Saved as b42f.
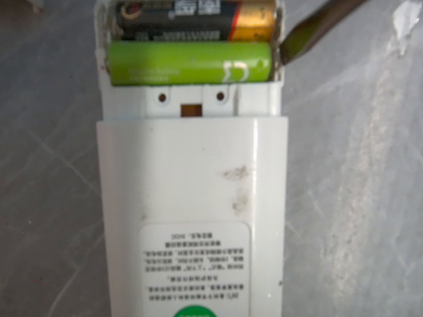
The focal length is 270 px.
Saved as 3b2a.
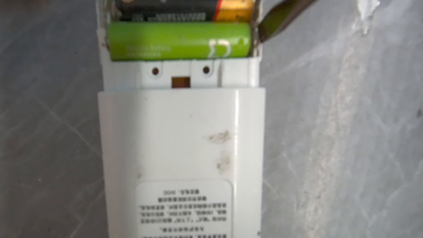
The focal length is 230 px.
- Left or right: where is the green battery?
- Left
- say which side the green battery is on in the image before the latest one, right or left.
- Left
